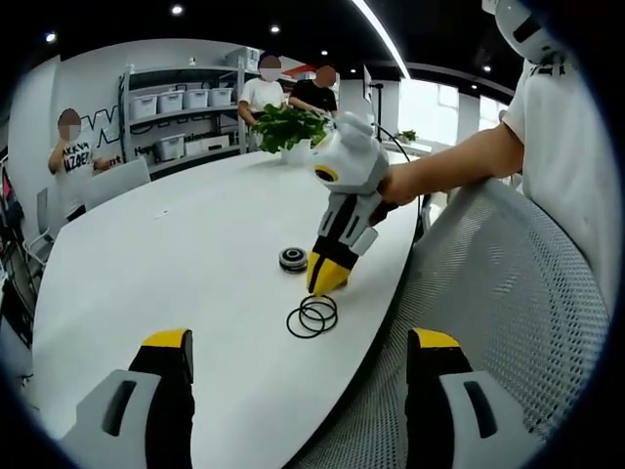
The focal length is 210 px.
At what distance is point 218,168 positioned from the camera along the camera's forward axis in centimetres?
96.9

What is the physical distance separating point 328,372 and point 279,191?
0.53 m

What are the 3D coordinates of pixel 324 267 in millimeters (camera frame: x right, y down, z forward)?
(17, 31, 224)

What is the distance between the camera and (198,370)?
0.16 metres

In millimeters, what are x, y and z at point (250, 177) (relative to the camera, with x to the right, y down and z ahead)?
(-232, -244, 771)

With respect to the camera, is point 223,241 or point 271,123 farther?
point 271,123

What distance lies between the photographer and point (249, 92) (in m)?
1.43

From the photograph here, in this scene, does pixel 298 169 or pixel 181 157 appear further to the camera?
pixel 181 157

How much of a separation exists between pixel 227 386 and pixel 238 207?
1.421 feet

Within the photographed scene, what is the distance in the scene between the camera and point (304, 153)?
918 mm

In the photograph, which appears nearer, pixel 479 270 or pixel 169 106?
pixel 479 270

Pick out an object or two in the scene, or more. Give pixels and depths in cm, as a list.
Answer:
- plant (288, 126): 81.0 cm

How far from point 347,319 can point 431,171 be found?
21.9cm

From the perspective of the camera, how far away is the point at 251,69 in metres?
2.01

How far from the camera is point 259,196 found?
571 mm

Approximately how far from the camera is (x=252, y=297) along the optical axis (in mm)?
254

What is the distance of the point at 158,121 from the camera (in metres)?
1.60

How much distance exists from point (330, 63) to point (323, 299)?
575.2 centimetres
